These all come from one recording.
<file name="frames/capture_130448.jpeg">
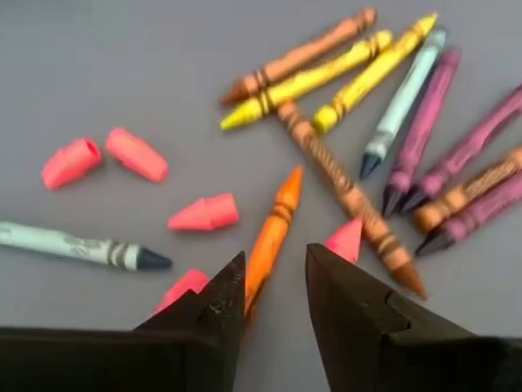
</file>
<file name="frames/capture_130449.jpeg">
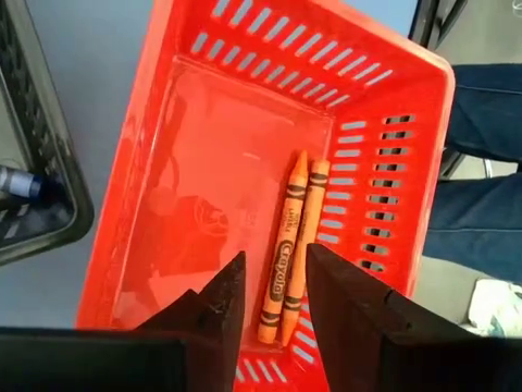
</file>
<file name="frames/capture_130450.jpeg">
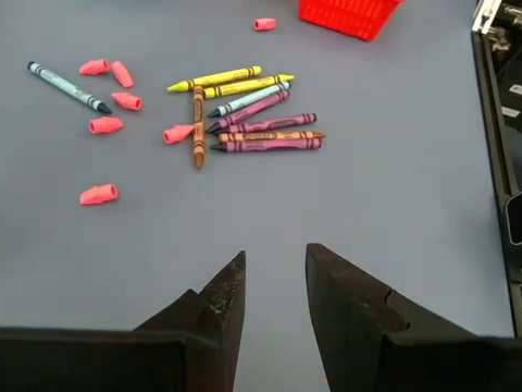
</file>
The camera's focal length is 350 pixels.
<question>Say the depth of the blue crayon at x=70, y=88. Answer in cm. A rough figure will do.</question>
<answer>28 cm</answer>
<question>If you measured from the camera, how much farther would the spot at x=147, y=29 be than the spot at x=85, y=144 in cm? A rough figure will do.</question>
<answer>9 cm</answer>
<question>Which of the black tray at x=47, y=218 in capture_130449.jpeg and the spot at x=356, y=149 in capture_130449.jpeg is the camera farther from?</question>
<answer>The spot at x=356, y=149 in capture_130449.jpeg</answer>
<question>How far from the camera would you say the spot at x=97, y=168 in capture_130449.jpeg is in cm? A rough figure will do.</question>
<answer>14 cm</answer>
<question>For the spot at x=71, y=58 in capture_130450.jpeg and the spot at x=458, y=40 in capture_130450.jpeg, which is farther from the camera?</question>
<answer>The spot at x=458, y=40 in capture_130450.jpeg</answer>
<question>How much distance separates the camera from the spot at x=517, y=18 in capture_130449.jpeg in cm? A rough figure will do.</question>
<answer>140 cm</answer>
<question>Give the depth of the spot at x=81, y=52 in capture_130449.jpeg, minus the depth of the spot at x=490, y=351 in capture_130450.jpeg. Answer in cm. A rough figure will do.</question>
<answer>10 cm</answer>
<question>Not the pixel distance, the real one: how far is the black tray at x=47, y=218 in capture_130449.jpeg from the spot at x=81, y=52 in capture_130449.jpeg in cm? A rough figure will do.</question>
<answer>7 cm</answer>
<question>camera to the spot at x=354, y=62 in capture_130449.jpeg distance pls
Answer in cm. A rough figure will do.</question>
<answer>14 cm</answer>
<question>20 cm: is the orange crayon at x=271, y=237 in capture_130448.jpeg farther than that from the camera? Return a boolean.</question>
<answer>False</answer>
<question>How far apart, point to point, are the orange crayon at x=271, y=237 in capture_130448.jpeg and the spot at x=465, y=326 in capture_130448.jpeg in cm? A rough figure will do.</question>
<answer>7 cm</answer>
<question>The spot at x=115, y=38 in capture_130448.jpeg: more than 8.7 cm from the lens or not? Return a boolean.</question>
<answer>True</answer>
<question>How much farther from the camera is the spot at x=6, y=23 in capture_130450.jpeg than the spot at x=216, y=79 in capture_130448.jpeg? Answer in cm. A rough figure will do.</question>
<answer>16 cm</answer>
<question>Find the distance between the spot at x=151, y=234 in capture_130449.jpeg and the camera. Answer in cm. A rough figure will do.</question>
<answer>15 cm</answer>
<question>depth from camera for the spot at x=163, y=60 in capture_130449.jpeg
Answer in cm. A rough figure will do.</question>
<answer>11 cm</answer>
